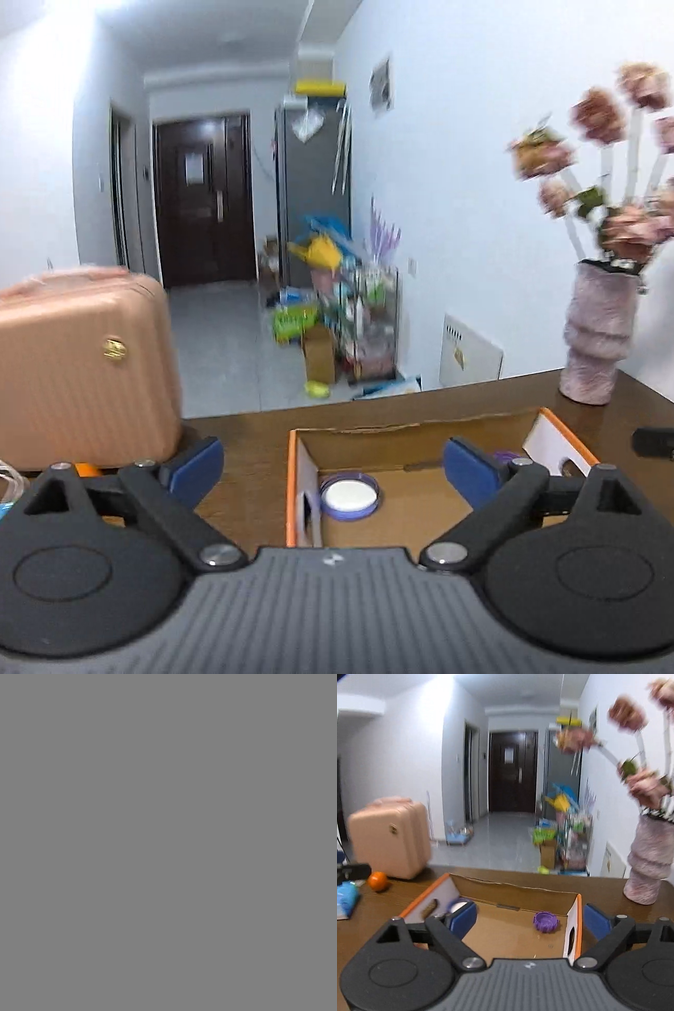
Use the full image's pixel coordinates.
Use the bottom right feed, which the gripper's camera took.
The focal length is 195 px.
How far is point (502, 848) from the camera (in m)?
2.819
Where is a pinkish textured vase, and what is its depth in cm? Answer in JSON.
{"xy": [651, 859], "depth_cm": 42.1}
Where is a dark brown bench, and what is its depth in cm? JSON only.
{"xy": [381, 914], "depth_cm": 39.2}
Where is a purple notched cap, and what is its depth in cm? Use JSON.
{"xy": [545, 921], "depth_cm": 40.3}
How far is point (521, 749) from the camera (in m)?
4.156
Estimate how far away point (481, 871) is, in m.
0.639
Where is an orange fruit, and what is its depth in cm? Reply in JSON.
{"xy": [377, 881], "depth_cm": 46.1}
